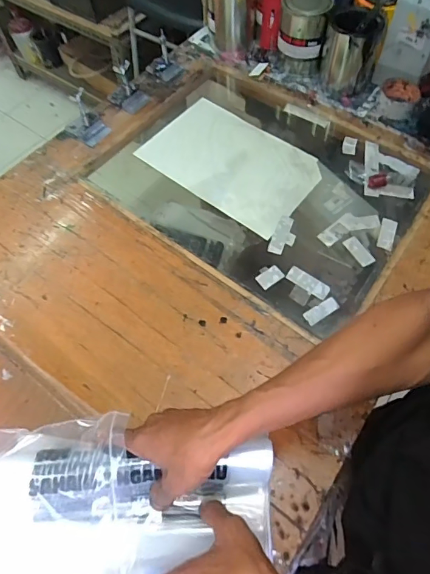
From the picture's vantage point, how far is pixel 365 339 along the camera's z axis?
421mm

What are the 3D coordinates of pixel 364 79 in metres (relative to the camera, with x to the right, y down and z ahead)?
(0.317, -0.439, 0.852)

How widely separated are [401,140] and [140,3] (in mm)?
850

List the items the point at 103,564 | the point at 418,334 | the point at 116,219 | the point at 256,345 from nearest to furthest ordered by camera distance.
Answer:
1. the point at 418,334
2. the point at 103,564
3. the point at 256,345
4. the point at 116,219

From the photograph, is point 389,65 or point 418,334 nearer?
point 418,334

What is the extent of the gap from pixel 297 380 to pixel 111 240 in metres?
0.427

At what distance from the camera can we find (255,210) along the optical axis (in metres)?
0.745

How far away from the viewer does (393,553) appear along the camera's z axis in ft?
1.231

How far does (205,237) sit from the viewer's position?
1432 mm

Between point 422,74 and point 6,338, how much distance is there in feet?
2.999

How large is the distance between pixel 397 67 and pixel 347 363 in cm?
71.4

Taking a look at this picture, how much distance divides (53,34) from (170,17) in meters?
0.799

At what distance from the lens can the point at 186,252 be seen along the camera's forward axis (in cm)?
71.2

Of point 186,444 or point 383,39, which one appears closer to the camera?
point 186,444

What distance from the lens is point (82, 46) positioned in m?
1.665

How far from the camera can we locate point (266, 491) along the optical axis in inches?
18.83

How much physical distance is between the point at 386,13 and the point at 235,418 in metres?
0.811

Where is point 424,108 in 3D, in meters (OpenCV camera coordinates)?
(0.422, -0.357, 0.806)

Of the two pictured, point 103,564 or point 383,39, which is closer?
point 103,564

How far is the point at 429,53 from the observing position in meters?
0.777

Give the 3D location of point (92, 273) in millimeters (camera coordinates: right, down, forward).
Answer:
(-196, -24, 702)

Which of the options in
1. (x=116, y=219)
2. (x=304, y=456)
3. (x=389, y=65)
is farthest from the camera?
(x=389, y=65)

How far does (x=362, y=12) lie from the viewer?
0.769 metres
